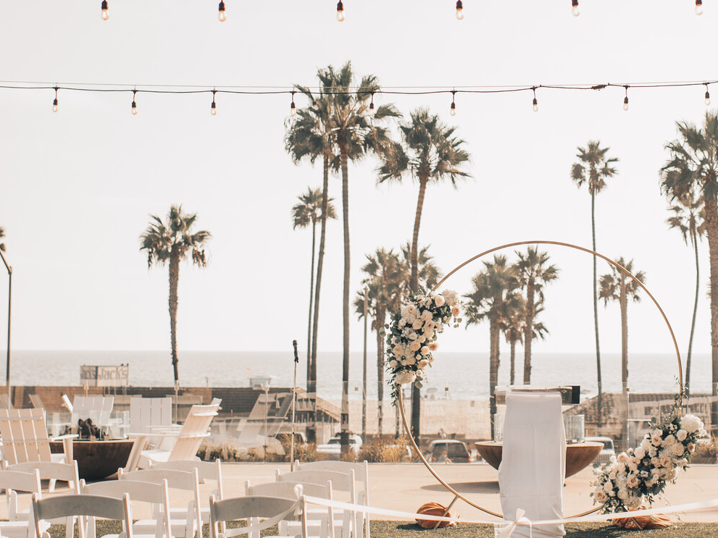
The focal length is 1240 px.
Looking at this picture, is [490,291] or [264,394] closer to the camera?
[264,394]

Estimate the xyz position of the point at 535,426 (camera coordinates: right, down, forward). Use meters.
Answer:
(1.71, 1.52, 11.97)

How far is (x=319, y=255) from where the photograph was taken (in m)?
48.0

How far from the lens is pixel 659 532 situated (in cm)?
1232

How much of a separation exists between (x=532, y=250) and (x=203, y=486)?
44.9 m

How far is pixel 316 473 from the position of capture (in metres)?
9.20

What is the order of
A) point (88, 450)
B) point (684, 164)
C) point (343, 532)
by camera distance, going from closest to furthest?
point (343, 532) < point (88, 450) < point (684, 164)

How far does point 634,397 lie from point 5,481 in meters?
19.8

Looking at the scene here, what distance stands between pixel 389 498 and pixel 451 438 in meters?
14.8

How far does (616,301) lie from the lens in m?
57.1

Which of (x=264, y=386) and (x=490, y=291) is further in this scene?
(x=490, y=291)

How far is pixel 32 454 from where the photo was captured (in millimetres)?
14940

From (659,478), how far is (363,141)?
2421 cm

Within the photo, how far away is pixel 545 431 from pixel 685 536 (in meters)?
1.68

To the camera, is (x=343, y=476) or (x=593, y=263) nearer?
(x=343, y=476)

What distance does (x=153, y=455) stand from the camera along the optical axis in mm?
15928

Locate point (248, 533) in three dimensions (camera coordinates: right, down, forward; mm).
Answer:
(-692, 1720, 8492)

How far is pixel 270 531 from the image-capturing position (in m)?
9.98

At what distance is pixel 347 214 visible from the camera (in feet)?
116

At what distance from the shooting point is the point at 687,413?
488 inches

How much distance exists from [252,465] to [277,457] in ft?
4.89

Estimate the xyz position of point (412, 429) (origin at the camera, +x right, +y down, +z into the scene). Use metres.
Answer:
(1.25, 3.58, 28.24)

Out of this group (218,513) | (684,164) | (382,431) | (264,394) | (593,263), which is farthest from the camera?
(593,263)
